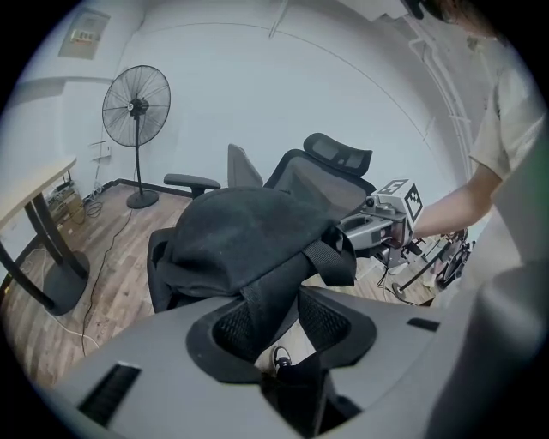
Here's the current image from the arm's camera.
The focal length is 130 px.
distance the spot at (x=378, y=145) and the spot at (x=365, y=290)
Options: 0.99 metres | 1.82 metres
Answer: 1.82 metres
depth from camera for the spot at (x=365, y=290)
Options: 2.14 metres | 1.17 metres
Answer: 1.17 metres
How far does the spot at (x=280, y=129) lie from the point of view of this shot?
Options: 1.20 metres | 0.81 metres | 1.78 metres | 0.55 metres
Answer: 1.20 metres
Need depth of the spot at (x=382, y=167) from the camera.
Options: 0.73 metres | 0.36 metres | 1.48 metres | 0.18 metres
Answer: 1.48 metres
